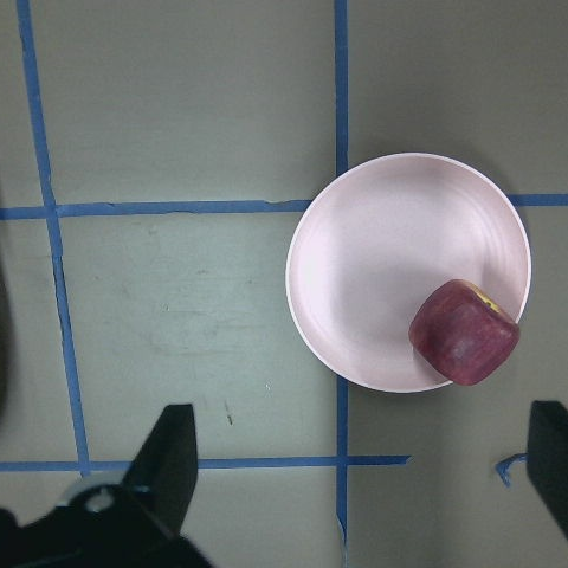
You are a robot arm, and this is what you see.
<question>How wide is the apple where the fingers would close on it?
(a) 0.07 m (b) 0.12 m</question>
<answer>a</answer>
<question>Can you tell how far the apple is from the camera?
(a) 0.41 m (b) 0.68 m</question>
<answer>a</answer>
